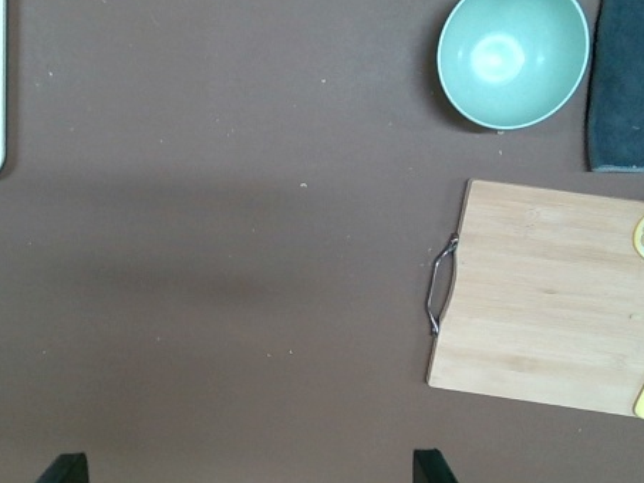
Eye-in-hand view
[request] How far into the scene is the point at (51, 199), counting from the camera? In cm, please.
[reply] 60.2
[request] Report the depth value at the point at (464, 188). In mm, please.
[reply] 590
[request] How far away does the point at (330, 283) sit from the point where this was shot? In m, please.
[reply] 0.617
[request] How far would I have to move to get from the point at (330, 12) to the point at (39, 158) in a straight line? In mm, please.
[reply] 351
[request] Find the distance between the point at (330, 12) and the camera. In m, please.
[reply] 0.553
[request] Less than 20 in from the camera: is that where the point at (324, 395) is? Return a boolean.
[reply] false
